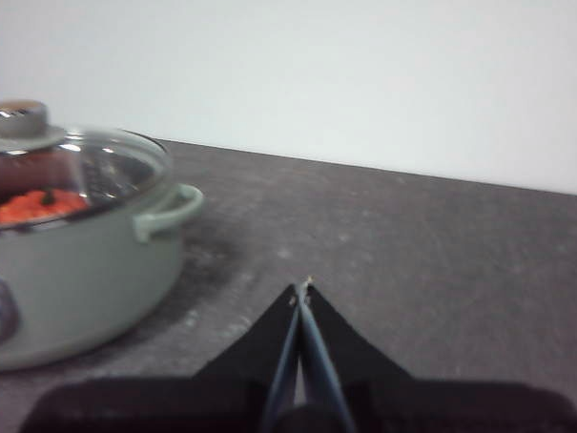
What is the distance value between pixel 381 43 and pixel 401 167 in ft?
0.714

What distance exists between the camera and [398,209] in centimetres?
63.9

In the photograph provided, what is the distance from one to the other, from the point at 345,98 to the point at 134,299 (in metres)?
0.531

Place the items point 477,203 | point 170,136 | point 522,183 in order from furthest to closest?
point 170,136 > point 522,183 > point 477,203

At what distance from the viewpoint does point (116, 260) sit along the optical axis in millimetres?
340

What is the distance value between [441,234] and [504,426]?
553mm

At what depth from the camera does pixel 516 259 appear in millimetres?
522

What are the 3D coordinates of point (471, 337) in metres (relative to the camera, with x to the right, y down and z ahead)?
(0.172, 0.113, 0.402)

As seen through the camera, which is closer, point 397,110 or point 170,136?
point 397,110

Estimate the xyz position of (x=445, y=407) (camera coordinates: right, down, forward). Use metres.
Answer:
(0.020, 0.024, 0.053)

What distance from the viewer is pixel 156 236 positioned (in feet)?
1.207

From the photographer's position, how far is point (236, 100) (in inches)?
32.24

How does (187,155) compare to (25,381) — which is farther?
(187,155)

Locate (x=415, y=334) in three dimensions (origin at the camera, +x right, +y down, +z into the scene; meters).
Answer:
(0.119, 0.111, 0.404)

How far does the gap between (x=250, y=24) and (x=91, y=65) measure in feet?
1.169

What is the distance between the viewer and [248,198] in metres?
0.662

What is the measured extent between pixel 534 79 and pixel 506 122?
0.242 feet

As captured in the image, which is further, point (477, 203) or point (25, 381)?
point (477, 203)

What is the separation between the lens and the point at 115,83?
87.9cm

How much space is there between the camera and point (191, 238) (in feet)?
1.803

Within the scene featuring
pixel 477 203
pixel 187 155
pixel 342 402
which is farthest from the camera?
pixel 187 155

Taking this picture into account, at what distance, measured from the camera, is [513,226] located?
0.598 metres

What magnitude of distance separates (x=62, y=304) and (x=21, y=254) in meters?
0.049
